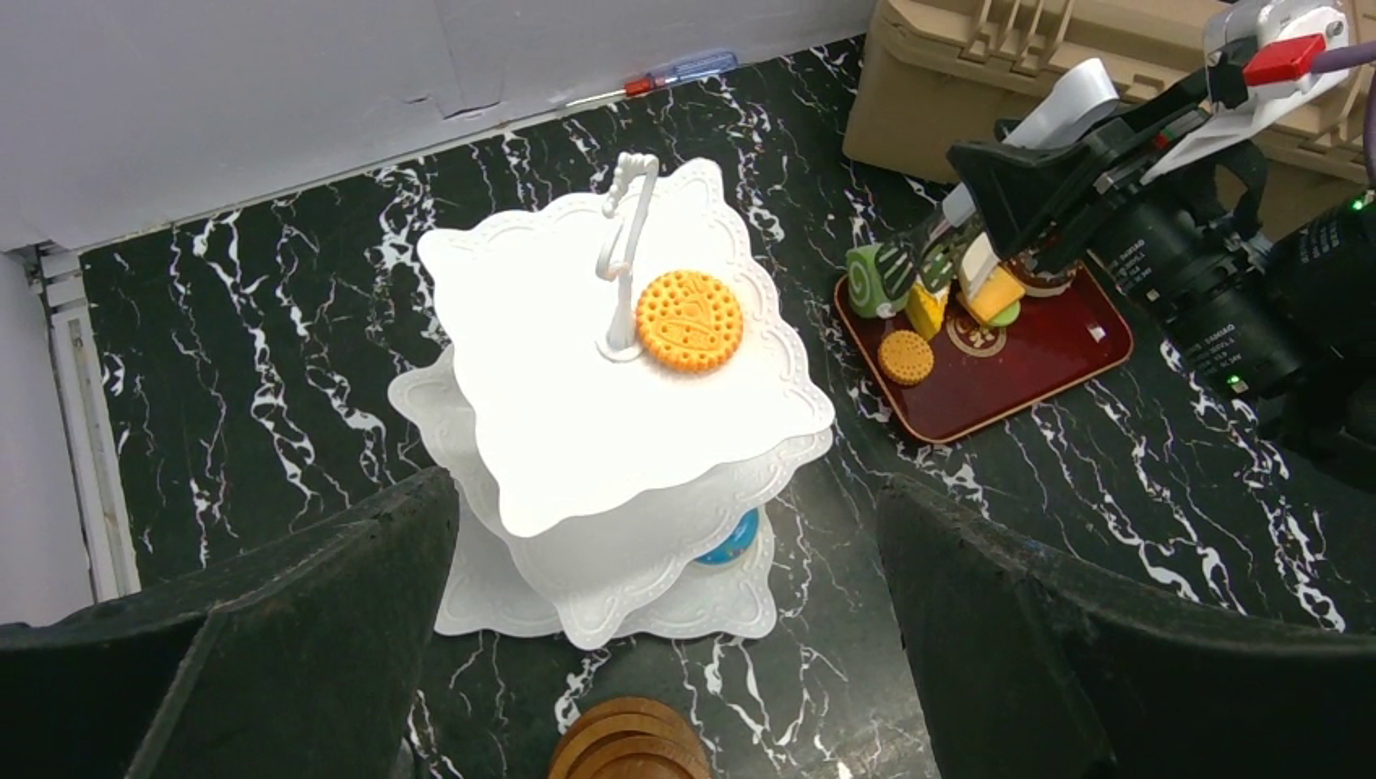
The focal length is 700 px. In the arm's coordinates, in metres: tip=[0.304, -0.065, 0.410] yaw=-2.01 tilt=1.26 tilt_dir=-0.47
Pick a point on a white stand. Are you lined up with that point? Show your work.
White stand: pixel (633, 453)
Spot straight below the gripper: (623, 600)
Offset right in the image ~ -0.001 m
Offset up in the image ~ 0.047 m
Image right, in the arm's axes = (cos(yaw), sin(yaw)) = (cos(-2.01), sin(-2.01)) = (-0.425, -0.905)
Image up, in the arm's axes = (-sin(yaw), cos(yaw)) = (0.905, -0.425)
Move = offset right * image right + offset up * image up = -0.001 * (-0.425, -0.905) + 0.047 * (0.905, -0.425) = (0.043, -0.019) m
Goal = tip + move = (0.304, -0.065) + (0.043, -0.019) = (0.347, -0.084) m
Distance to move = sqrt(0.043**2 + (-0.019)**2) = 0.047 m
Lined up (within 0.02 m)? 0.047 >= 0.02, so no
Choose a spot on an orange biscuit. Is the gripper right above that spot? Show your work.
Orange biscuit: pixel (690, 325)
Spot straight below the gripper: (623, 600)
Offset right in the image ~ 0.022 m
Offset up in the image ~ 0.105 m
Image right, in the arm's axes = (cos(yaw), sin(yaw)) = (cos(-2.01), sin(-2.01)) = (-0.425, -0.905)
Image up, in the arm's axes = (-sin(yaw), cos(yaw)) = (0.905, -0.425)
Move = offset right * image right + offset up * image up = 0.022 * (-0.425, -0.905) + 0.105 * (0.905, -0.425) = (0.086, -0.065) m
Goal = tip + move = (0.304, -0.065) + (0.086, -0.065) = (0.390, -0.130) m
Distance to move = sqrt(0.086**2 + (-0.065)**2) = 0.108 m
Lined up (within 0.02 m)? 0.108 >= 0.02, so no
